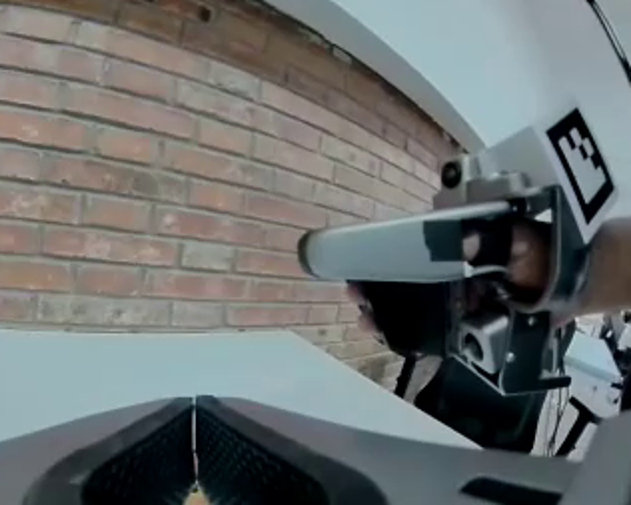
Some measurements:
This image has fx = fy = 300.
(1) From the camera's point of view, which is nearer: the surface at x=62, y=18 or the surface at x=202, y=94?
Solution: The surface at x=62, y=18
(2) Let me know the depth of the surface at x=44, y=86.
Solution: 0.28 metres
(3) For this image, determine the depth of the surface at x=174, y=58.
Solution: 0.42 metres
